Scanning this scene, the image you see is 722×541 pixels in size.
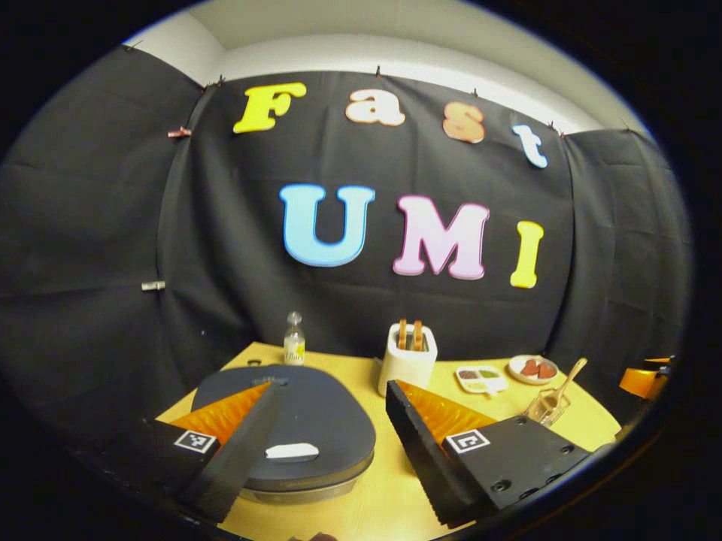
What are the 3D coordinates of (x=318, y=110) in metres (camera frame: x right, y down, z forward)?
(-0.152, -0.766, 0.783)

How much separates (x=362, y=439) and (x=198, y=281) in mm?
857

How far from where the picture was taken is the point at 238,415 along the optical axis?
0.286 ft

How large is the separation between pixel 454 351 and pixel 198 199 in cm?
123.1

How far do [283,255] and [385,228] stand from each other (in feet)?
1.236

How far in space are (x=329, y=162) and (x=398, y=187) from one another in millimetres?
278

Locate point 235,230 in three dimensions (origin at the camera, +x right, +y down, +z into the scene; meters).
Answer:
(-0.456, -0.172, 0.787)

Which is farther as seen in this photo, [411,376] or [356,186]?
[356,186]

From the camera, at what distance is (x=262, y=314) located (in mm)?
802

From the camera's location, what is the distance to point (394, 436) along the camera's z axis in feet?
1.277

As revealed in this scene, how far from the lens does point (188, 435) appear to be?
0.176 feet

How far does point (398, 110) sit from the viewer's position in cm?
77.7

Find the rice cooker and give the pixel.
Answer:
[296,412]

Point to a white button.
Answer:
(292, 451)

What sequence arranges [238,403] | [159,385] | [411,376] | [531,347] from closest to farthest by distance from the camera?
[238,403] → [411,376] → [159,385] → [531,347]

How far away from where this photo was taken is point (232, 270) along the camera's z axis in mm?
782

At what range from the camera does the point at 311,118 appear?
0.785 metres

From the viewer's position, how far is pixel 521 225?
0.812m
